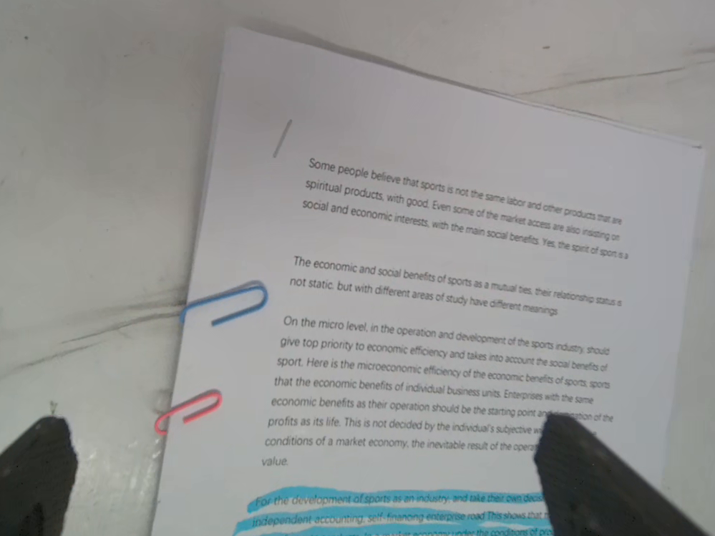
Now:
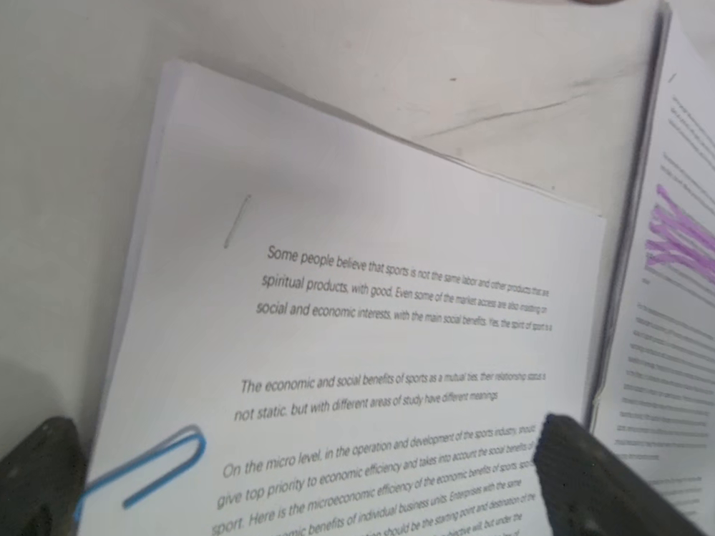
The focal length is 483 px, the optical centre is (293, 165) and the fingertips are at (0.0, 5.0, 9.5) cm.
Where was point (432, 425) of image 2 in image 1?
[480, 326]
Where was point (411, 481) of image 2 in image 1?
[459, 370]
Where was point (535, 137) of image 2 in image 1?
[643, 99]
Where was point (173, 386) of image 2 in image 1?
[241, 249]
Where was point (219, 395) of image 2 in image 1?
[276, 262]
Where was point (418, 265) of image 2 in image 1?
[455, 183]
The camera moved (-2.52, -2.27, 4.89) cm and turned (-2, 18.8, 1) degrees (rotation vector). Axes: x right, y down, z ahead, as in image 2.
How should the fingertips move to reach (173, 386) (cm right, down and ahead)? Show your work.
Match in image 1: (241, 249)
Lens distortion: small
Without the rotation = (241, 249) rotated by (2, -18.8, -1) degrees = (71, 241)
Shift in y = 241 - 386 = -145 px
Pixels from centre = 241 - 165 = 76 px
Depth = (focal length × move down - pixels from centre × move ahead) / shift = (483 × (-2.27) - 76 × 4.89) / (-145) = (-1096.41 - 371.64) / (-145) = -1468.05 / (-145) = 10.1 cm
Right of the camera ≈ -2.5 cm
Down from the camera ≈ 4.3 cm
From the fingertips = (right, down, depth) - fingertips = (-2.5, 4.3, 10.1) - (0.0, 5.0, 9.5) = (-2.5, -0.7, 0.6) cm
Would closing now pinch that exact spot? maybe
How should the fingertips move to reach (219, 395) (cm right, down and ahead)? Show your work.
Match in image 1: (276, 262)
Lens distortion: small
Without the rotation = (276, 262) rotated by (2, -18.8, -1) degrees = (112, 252)
Shift in y = 252 - 395 = -143 px
Pixels from centre = 252 - 165 = 87 px
Depth = (focal length × move down - pixels from centre × move ahead) / shift = (483 × (-2.27) - 87 × 4.89) / (-143) = (-1096.41 - 425.43) / (-143) = -1521.84 / (-143) = 10.6 cm
Right of the camera ≈ -1.6 cm
Down from the camera ≈ 4.7 cm
From the fingertips = (right, down, depth) - fingertips = (-1.6, 4.7, 10.6) - (0.0, 5.0, 9.5) = (-1.6, -0.3, 1.1) cm
Would closing now pinch that exact spot? maybe
